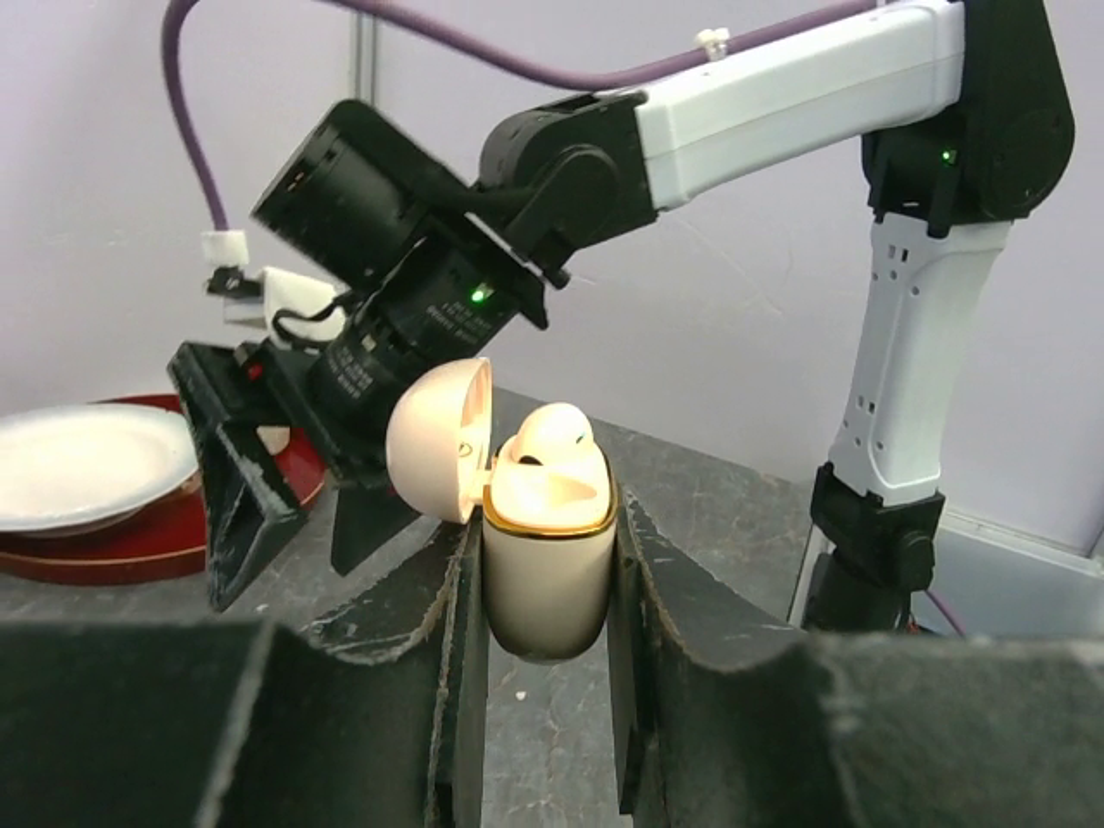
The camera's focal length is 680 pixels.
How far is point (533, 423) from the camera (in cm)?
12.8
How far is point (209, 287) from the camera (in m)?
0.358
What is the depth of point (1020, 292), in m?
0.688
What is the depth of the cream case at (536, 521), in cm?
11.8
